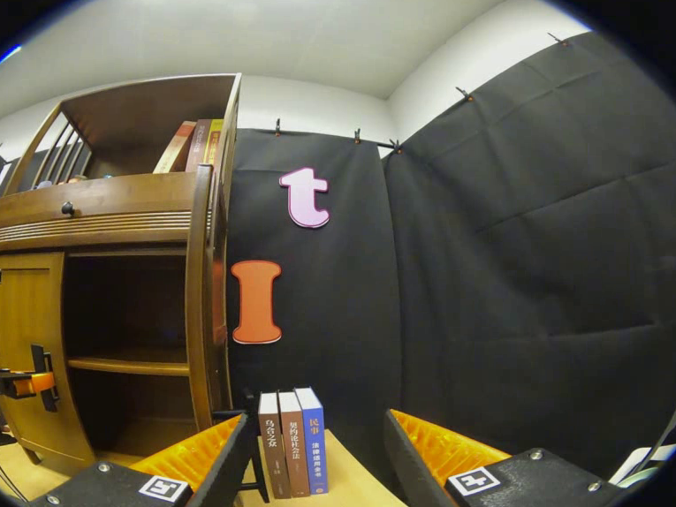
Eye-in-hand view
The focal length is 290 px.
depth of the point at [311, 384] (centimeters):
92.8
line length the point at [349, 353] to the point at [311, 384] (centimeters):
19.5
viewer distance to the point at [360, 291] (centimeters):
107.9
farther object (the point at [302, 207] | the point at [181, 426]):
point at [302, 207]
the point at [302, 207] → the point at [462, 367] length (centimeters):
88.4
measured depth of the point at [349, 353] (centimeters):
99.8
